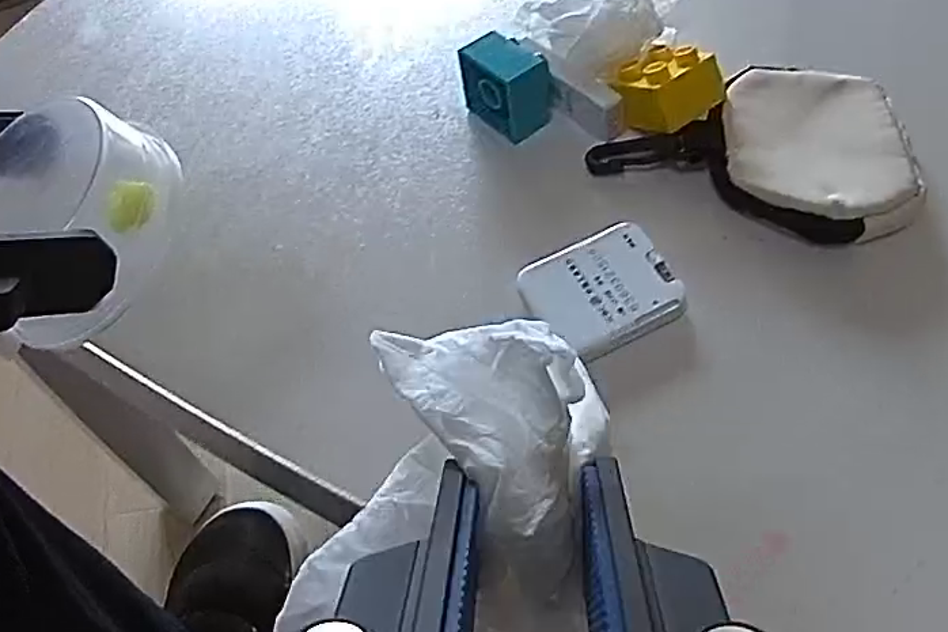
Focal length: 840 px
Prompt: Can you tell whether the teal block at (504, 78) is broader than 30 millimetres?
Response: yes

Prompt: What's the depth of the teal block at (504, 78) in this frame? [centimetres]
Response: 30.4 centimetres

